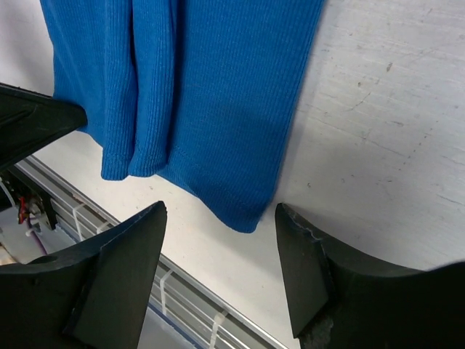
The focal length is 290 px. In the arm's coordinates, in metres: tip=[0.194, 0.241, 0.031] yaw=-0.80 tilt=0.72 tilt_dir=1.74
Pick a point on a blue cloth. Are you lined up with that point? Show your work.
Blue cloth: at (220, 65)
Spot straight below the gripper: (233, 201)
Error right in the picture ≈ -0.007 m
Error up in the picture ≈ 0.070 m
Picture right, in the arm's axes = (cos(yaw), sin(yaw)) = (cos(-0.80), sin(-0.80)) = (0.697, -0.717)
Picture up, in the arm's axes = (-sin(yaw), cos(yaw)) = (0.717, 0.697)
Move = error right * picture right + error up * picture up = -0.007 * (0.697, -0.717) + 0.070 * (0.717, 0.697) = (0.045, 0.054) m
New position = tip + move = (0.194, 0.241) + (0.045, 0.054) = (0.239, 0.295) m
Distance to move = sqrt(0.045^2 + 0.054^2) = 0.070 m
Lined up (within 0.02 m)? 0.070 >= 0.02, so no
